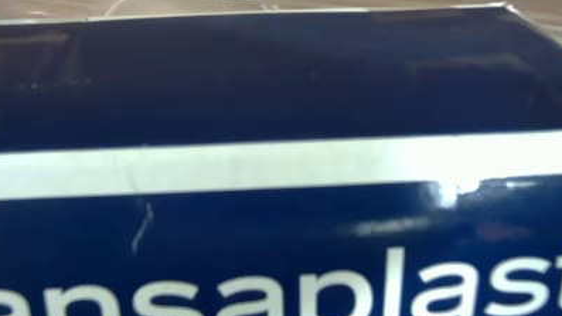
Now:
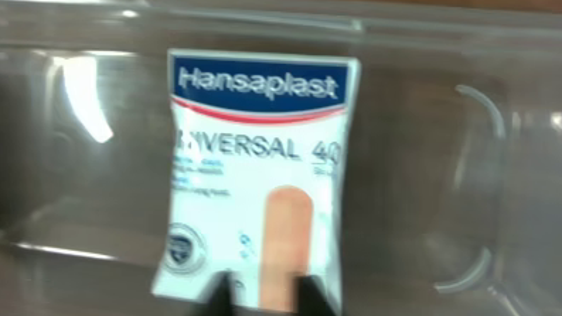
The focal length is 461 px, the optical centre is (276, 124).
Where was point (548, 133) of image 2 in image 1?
out of view
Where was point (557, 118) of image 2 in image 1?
out of view
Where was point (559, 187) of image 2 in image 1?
out of view
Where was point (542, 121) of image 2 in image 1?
out of view
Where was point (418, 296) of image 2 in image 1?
out of view
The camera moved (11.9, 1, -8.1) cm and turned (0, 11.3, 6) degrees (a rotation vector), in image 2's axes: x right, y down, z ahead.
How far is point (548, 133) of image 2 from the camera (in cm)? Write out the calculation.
Match in image 1: out of view, so can't triangulate
Depth: about 21.7 cm
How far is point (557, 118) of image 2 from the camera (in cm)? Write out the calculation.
Match in image 1: out of view, so can't triangulate
Depth: about 21.6 cm
